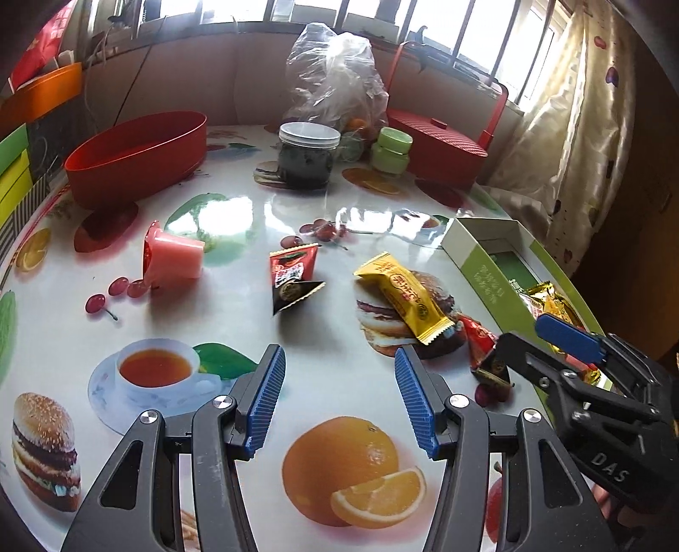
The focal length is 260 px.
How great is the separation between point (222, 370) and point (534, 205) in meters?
0.749

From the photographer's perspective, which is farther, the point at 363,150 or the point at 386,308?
the point at 363,150

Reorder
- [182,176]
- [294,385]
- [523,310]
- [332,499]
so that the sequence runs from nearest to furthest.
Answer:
[332,499] → [294,385] → [523,310] → [182,176]

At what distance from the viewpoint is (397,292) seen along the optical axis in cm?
18.1

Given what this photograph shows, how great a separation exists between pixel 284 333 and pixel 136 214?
0.667 ft

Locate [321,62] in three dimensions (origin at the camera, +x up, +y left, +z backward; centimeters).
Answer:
(32.1, 2.4, -27.5)

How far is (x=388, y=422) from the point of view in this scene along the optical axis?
0.445ft

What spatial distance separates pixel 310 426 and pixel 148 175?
280mm

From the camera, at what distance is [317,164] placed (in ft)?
0.891

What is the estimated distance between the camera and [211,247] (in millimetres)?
193

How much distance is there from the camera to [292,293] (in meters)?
0.160

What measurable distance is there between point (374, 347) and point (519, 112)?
82.7 centimetres

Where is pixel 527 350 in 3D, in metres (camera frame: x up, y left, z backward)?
(-0.034, -0.098, -0.106)

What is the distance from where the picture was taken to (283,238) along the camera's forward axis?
0.216 metres

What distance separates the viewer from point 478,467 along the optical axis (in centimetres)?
4.6

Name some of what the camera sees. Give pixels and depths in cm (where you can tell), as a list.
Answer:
- clear plastic bag (335, 72)
- red oval tub (136, 157): 18.0 cm
- green jar (393, 151): 32.0 cm
- yellow packet (408, 297): 17.7 cm
- red-and-black triangular packet (293, 276): 16.4 cm
- red lidded basket (437, 140): 33.2 cm

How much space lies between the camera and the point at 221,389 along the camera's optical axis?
5.03 inches

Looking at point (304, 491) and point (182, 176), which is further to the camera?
point (182, 176)
